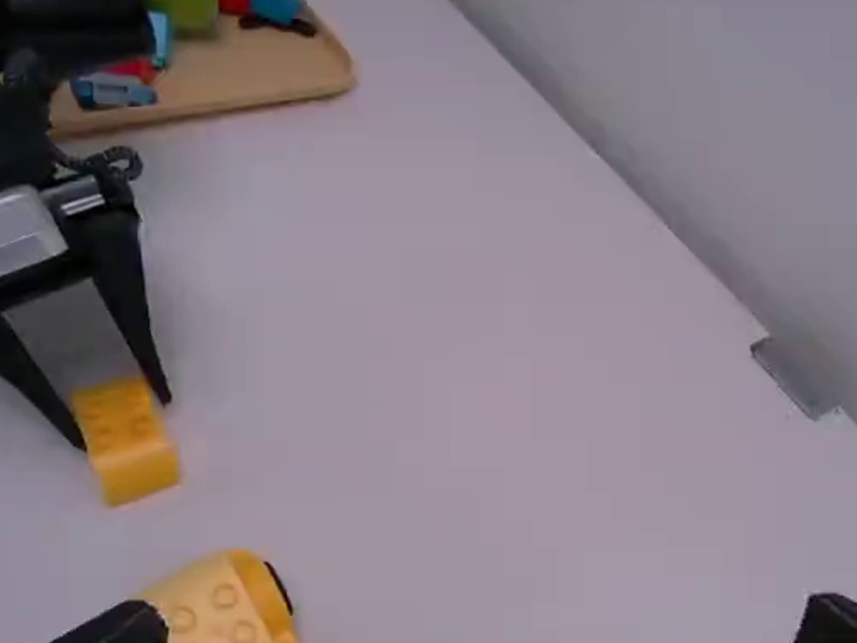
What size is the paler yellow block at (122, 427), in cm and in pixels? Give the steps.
Actual span ≈ 5.5 cm
Opposite edges: (106, 384), (147, 493)
Apparent span = √((147 − 106)² + (493 − 384)²) = 116 px
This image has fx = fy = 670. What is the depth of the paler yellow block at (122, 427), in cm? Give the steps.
Depth = focal length × actual span ÷ apparent span = 670 × 5.5 ÷ 116 = 31.8 cm
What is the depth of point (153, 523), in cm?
29.7
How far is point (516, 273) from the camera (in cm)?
44.4
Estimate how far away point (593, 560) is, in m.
0.339
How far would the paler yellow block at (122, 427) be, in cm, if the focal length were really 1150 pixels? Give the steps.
Depth = focal length × actual span ÷ apparent span = 1150 × 5.5 ÷ 116 = 54.5 cm
